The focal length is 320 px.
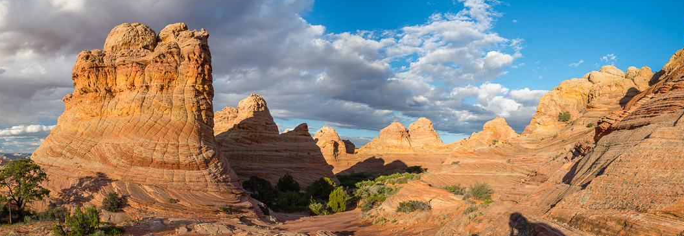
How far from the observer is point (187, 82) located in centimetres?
2736

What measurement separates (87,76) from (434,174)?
2884 centimetres

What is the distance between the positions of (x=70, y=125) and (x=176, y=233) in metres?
14.5

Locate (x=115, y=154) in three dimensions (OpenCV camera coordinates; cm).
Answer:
(-1528, 249, 2263)

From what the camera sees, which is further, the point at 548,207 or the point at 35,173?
the point at 35,173

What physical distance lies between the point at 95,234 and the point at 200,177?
10.7 meters

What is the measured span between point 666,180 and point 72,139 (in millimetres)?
31195

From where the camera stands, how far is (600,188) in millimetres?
8624

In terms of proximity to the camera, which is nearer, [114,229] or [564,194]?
[564,194]

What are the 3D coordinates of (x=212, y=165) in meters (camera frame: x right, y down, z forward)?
(-9.73, 3.62, 24.93)

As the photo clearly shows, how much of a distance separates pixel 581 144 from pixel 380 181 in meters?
28.4

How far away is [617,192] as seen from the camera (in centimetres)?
795

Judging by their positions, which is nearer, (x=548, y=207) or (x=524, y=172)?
(x=548, y=207)

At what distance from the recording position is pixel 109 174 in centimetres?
2191

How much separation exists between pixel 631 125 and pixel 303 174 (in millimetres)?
39440

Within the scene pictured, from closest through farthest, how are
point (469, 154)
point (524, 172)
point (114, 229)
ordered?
1. point (114, 229)
2. point (524, 172)
3. point (469, 154)

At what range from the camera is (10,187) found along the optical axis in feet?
60.5

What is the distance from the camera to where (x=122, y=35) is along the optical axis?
2786cm

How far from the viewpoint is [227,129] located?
55.8m

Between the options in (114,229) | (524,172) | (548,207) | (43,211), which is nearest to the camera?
(548,207)

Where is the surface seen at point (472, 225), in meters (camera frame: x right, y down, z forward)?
(5.11, 4.22, 12.42)

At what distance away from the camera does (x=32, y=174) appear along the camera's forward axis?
2029 centimetres

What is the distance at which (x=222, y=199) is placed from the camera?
23641mm
